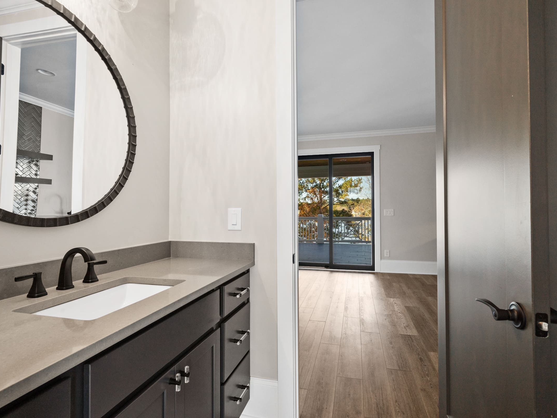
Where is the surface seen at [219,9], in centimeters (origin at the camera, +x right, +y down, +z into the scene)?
(-34, -116, 165)

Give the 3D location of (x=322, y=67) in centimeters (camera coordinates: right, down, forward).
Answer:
(46, -148, 295)

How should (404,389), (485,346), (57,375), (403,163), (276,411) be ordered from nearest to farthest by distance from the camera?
(57,375)
(485,346)
(276,411)
(404,389)
(403,163)

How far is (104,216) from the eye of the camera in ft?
4.28

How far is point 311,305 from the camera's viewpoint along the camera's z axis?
3519mm

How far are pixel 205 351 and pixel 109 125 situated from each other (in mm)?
1083

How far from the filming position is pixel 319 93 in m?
3.64

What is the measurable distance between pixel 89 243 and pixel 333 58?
2.64 m

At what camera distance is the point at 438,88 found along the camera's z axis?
4.35ft

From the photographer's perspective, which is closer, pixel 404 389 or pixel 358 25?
pixel 404 389

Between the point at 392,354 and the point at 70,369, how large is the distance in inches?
91.4

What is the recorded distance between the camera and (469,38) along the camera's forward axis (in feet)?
3.33

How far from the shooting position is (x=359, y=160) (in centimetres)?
552

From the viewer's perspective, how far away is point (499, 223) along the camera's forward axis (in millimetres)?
819

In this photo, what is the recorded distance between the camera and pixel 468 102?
103 cm

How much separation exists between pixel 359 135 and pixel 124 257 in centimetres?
491

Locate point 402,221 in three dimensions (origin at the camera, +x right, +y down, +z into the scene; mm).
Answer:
(2283, 230, 5189)

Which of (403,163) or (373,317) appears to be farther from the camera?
(403,163)

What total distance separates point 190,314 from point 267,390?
33.1 inches

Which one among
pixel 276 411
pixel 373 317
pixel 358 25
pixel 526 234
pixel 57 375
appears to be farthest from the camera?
pixel 373 317

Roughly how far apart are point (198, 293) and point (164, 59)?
1419 mm

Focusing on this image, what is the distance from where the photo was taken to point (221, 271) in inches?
52.0

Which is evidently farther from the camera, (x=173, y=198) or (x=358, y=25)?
(x=358, y=25)
